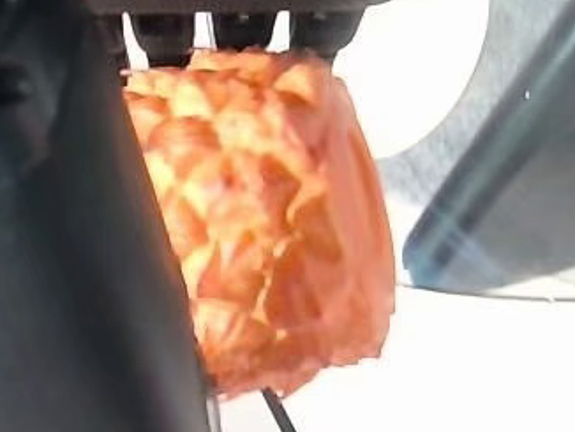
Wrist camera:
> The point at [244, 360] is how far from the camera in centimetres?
Approximately 11.0cm.
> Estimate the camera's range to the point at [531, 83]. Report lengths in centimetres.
Approximately 30.9cm.
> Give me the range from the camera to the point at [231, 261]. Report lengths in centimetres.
Approximately 10.7cm.
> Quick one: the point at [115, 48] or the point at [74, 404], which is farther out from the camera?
The point at [115, 48].
